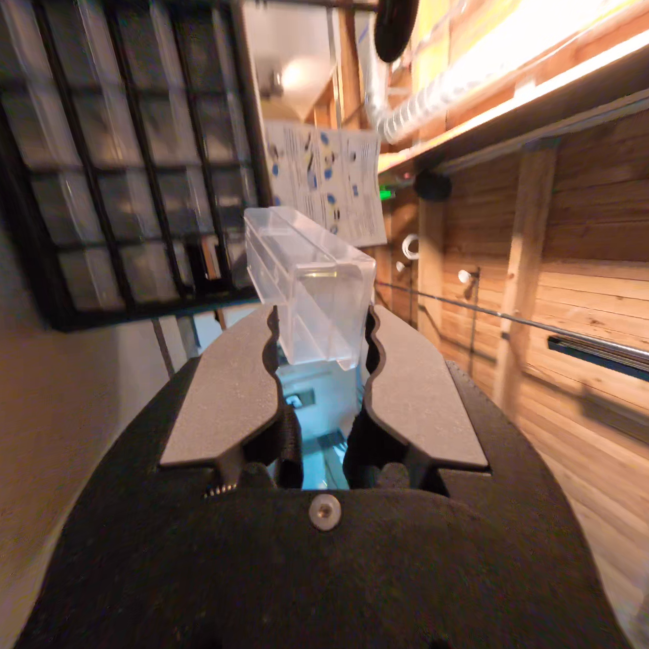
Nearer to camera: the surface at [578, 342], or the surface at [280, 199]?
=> The surface at [280, 199]
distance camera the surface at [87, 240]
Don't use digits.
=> Two hundred thirty-three millimetres
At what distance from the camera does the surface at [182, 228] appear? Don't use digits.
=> Two hundred fifty-eight millimetres
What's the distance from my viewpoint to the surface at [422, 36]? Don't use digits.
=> Two thousand seven hundred twenty-eight millimetres
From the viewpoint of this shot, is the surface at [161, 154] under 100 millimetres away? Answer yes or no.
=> No
